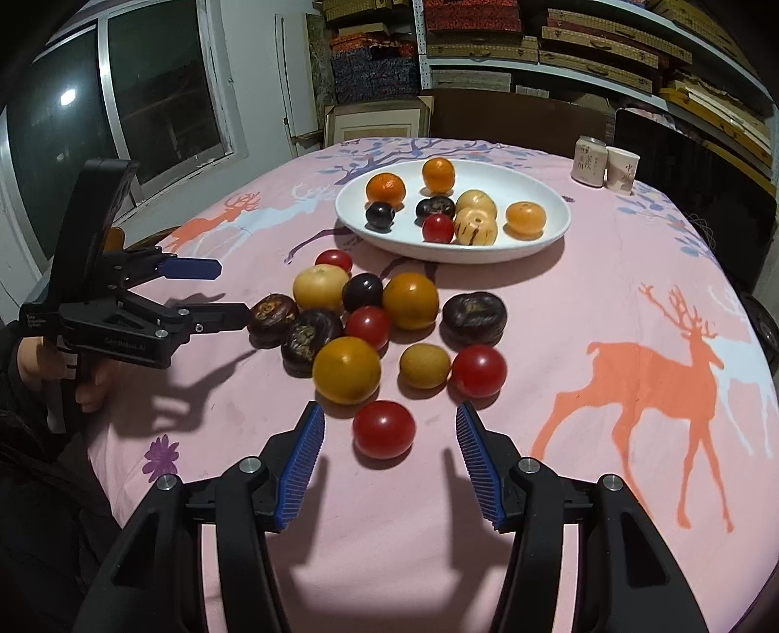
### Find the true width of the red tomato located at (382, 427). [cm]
3 cm

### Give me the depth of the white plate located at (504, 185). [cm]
35 cm

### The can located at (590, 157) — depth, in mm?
378 mm

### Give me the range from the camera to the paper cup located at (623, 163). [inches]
14 in

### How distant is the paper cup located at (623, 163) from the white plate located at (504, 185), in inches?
11 in

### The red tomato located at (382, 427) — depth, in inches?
5 in

